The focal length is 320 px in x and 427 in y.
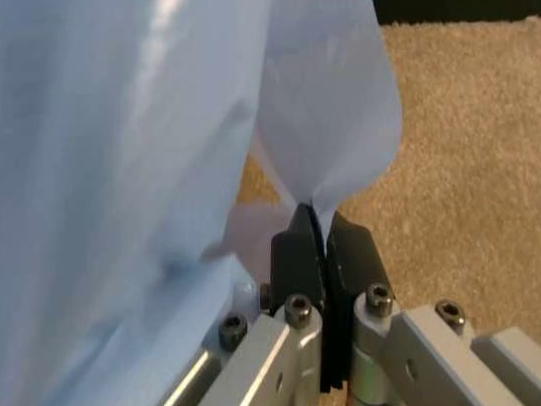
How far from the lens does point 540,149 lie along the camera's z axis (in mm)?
349

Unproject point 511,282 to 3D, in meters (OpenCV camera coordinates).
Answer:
(0.229, 0.056, 0.293)

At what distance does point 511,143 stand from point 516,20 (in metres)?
0.157

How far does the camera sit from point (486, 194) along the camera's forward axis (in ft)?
1.089

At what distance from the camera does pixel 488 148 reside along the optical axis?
352 millimetres

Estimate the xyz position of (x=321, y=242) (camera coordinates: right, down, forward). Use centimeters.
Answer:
(1.8, 1.1, 11.4)

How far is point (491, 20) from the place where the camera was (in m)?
0.417

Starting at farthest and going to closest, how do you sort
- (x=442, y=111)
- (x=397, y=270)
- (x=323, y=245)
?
1. (x=442, y=111)
2. (x=397, y=270)
3. (x=323, y=245)

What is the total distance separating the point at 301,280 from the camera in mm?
96

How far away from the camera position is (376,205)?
0.329 metres

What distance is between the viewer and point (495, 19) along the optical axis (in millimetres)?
417

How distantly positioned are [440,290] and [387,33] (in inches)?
9.92

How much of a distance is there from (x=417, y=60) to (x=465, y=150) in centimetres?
10.5

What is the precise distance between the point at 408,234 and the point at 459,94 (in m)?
0.162

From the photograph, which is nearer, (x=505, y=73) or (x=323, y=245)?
(x=323, y=245)

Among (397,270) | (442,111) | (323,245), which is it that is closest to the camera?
(323,245)

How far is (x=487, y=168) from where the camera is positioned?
1.126 feet

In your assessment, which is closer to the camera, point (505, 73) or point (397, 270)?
point (397, 270)

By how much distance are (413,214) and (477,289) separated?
0.255 feet

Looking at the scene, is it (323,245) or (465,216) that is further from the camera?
(465,216)

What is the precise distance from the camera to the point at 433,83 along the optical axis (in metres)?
0.385

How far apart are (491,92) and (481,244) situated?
0.518 ft

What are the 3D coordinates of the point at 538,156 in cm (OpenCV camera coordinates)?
(29.8, -3.9, 34.6)
